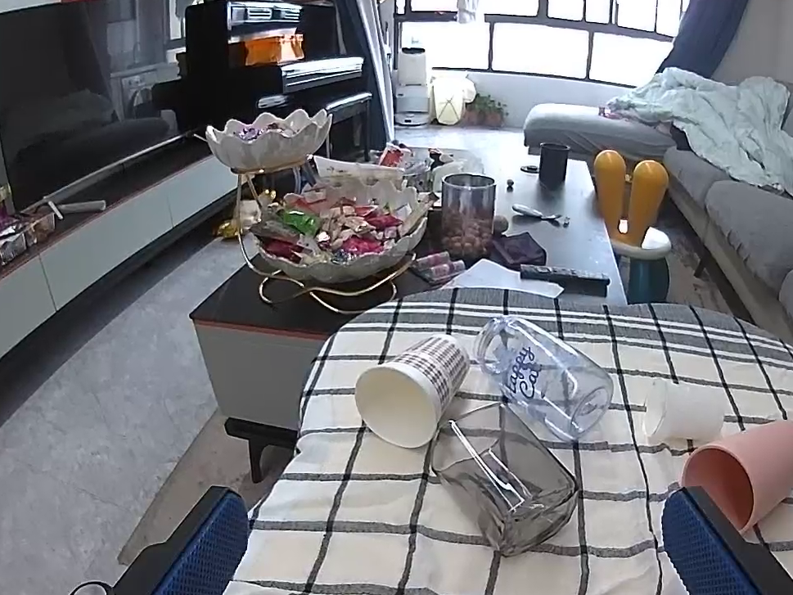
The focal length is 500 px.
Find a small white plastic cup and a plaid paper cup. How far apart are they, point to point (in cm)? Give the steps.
Small white plastic cup: at (682, 411), depth ≈ 39.3 cm
Plaid paper cup: at (412, 386), depth ≈ 37.3 cm
Offset in the image plane ≈ 22.6 cm
Depth offset = 39.3 - 37.3 = 2.0 cm
Distance = √(offset in the image plane² + depth offset²) = √(22.6² + 2.0²) = 22.7 cm
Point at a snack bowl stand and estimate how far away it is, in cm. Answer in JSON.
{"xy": [339, 235], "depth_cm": 75.2}
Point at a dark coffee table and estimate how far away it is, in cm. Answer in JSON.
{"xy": [568, 235], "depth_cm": 105.0}
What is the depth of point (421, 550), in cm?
32.1
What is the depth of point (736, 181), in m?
1.578
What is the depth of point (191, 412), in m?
1.130
